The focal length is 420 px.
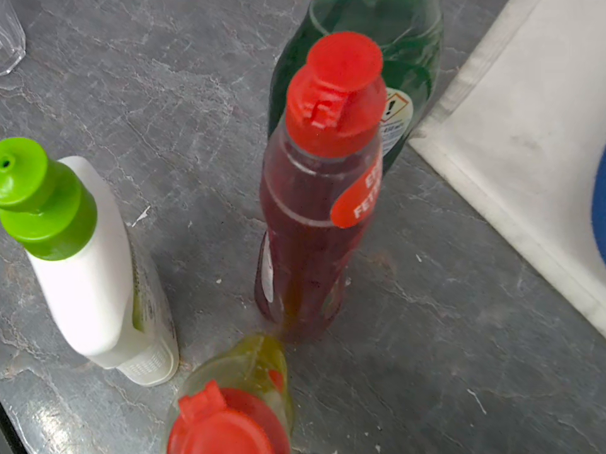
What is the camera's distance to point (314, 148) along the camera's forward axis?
14.1 centimetres

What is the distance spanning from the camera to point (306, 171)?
14.9cm

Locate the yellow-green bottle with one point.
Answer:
[241, 371]

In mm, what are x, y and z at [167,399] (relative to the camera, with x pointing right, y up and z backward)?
(-93, -111, -275)

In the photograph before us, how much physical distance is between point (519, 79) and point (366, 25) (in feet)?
0.42

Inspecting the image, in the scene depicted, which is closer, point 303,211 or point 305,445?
point 303,211

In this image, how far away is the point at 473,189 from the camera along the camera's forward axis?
354 millimetres

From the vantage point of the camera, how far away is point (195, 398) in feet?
0.31

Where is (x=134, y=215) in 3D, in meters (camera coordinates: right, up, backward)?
(-0.137, 0.009, -0.321)

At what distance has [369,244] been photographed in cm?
33.5

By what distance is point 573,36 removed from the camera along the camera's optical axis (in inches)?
10.13

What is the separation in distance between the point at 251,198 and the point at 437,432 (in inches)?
7.56

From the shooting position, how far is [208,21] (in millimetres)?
404

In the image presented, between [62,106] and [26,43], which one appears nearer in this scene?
[62,106]

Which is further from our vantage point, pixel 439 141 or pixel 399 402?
pixel 439 141

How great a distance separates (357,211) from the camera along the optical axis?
16.5cm

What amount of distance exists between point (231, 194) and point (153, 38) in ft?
0.59

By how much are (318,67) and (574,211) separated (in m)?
0.24
